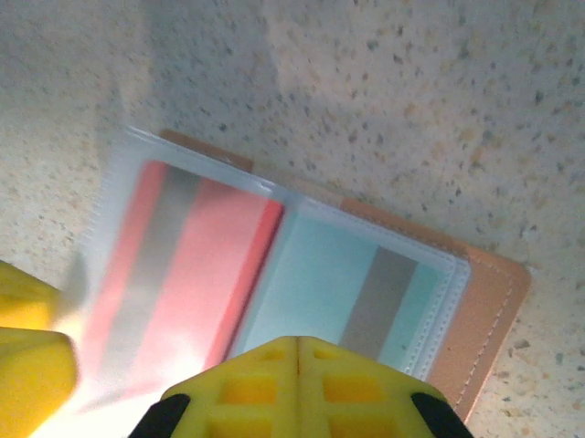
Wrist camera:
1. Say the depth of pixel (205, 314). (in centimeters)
About 12.8 centimeters from the camera.
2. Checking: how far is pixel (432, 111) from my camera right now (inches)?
It's about 4.5 inches away.
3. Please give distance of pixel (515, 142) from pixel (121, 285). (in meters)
Around 0.144 meters.
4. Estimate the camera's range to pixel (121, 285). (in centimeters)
Around 13.8 centimeters.
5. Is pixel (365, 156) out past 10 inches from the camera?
No.
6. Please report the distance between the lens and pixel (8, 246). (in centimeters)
It's about 24.8 centimeters away.
